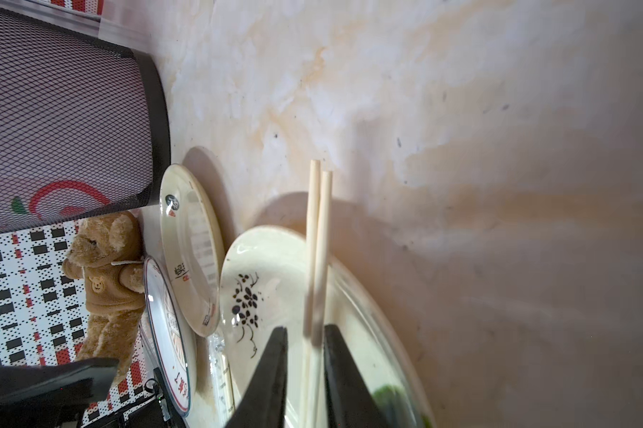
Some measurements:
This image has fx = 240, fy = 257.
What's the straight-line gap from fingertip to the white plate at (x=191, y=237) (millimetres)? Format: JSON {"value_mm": 203}
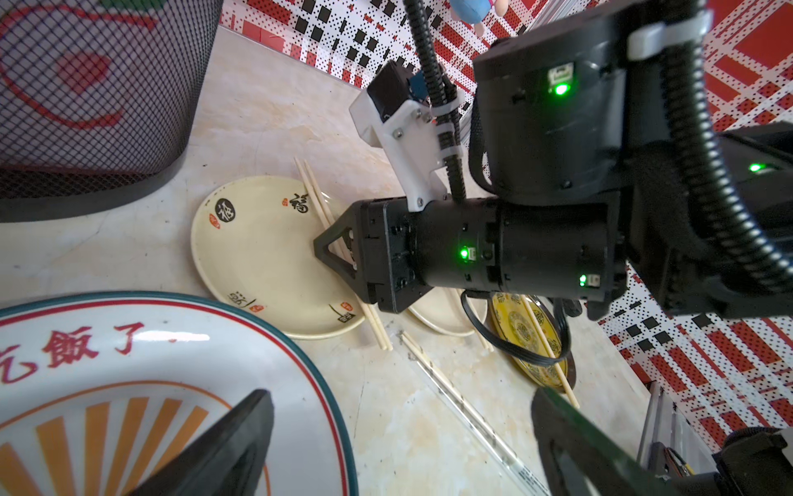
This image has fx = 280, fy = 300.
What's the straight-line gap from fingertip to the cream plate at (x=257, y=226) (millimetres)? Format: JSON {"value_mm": 190}
